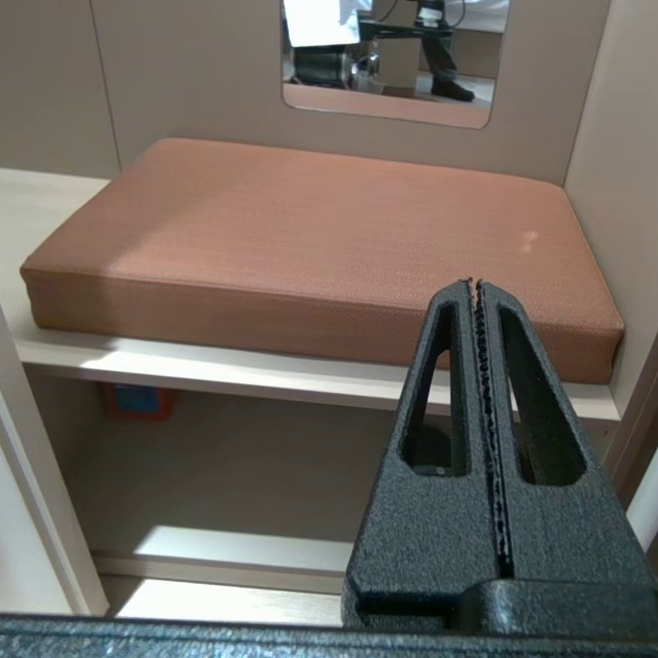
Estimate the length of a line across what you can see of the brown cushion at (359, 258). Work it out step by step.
Actual size ~ 66.8 cm
Endpoints: (57, 227), (605, 284)
Apparent size = sqrt((605 - 57)**2 + (284 - 227)**2) = 551 px
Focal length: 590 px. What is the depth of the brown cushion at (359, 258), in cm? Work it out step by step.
Distance from the camera = focal length * actual size / apparent size = 590 * 66.8 / 551 = 71.5 cm
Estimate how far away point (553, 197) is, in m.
0.945
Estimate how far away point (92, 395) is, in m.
0.990
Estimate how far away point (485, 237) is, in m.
0.804
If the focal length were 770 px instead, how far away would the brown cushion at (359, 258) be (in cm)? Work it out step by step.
Distance from the camera = focal length * actual size / apparent size = 770 * 66.8 / 551 = 93.4 cm
